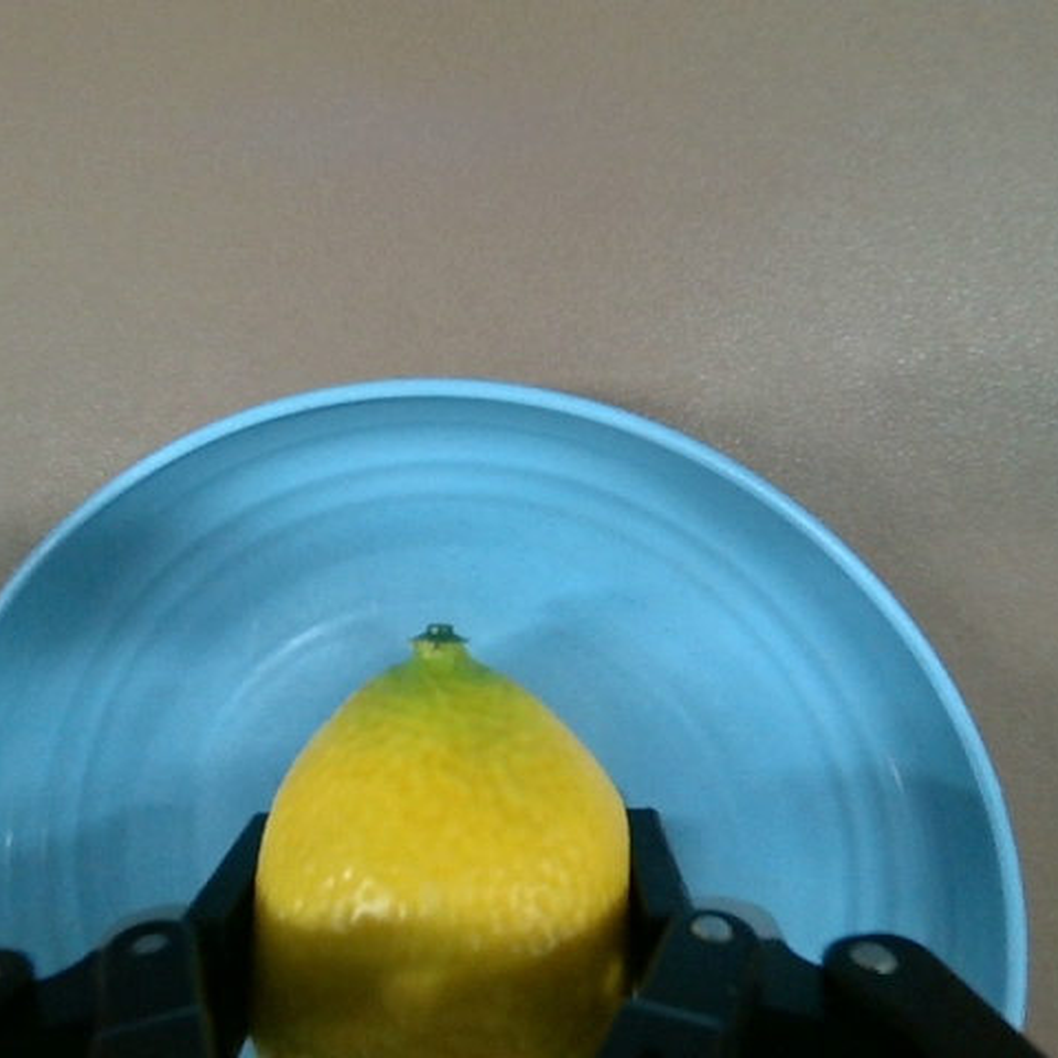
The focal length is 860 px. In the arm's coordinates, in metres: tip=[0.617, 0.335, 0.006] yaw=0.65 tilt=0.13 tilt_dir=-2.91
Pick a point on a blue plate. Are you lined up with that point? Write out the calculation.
Blue plate: at (137, 693)
Going straight down, the gripper lands at: (455, 842)
Offset right in the picture: about -0.063 m
Offset up in the picture: about 0.029 m
Picture right, in the arm's axes = (cos(yaw), sin(yaw)) = (cos(0.65), sin(0.65)) = (0.796, 0.605)
Picture up, in the arm's axes = (-sin(yaw), cos(yaw)) = (-0.605, 0.796)
Move = offset right * picture right + offset up * picture up = -0.063 * (0.796, 0.605) + 0.029 * (-0.605, 0.796) = (-0.068, -0.015) m
Target = tip + move = (0.617, 0.335) + (-0.068, -0.015) = (0.549, 0.320) m
Distance to move = sqrt((-0.068)^2 + (-0.015)^2) = 0.070 m
Lined up (within 0.02 m)? 0.070 >= 0.02, so no
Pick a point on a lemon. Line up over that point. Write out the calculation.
Lemon: at (446, 858)
Going straight down, the gripper lands at: (455, 842)
Offset right in the picture: about 0.008 m
Offset up in the picture: about 0.020 m
Picture right, in the arm's axes = (cos(yaw), sin(yaw)) = (cos(0.65), sin(0.65)) = (0.796, 0.605)
Picture up, in the arm's axes = (-sin(yaw), cos(yaw)) = (-0.605, 0.796)
Move = offset right * picture right + offset up * picture up = 0.008 * (0.796, 0.605) + 0.020 * (-0.605, 0.796) = (-0.006, 0.021) m
Target = tip + move = (0.617, 0.335) + (-0.006, 0.021) = (0.611, 0.356) m
Distance to move = sqrt((-0.006)^2 + 0.021^2) = 0.022 m
Lined up to begin with (within 0.02 m)? 0.022 >= 0.02, so no
